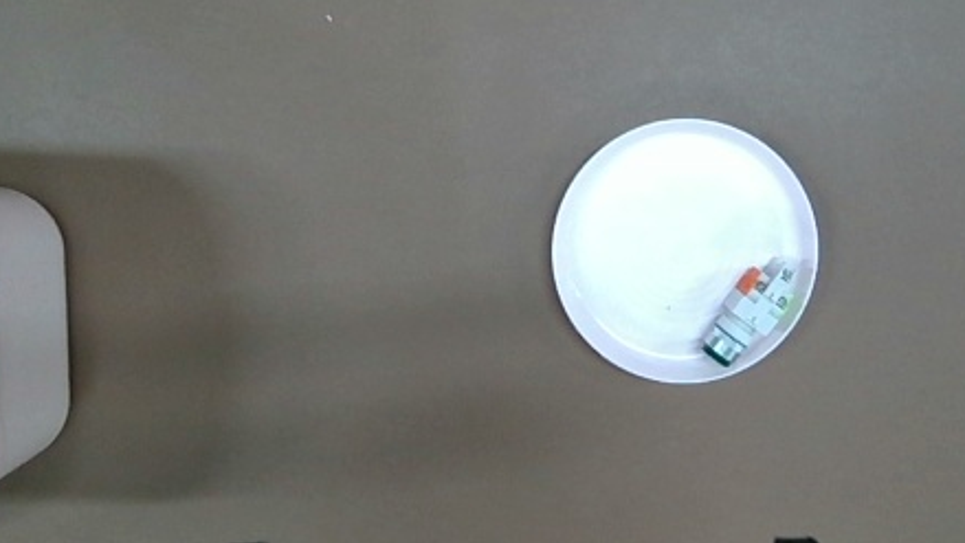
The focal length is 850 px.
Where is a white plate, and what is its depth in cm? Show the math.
Position in the image: (684, 205)
Opposite edges: (552, 250), (816, 250)
Size in pixels = 816 − 552 = 264 px
Physical size ≈ 18.5 cm
Distance from the camera = focal length × physical size / size in pixels = 850 × 18.5 / 264 = 59.6 cm
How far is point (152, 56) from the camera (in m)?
0.598
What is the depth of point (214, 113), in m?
0.602
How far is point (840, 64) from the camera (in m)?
0.595
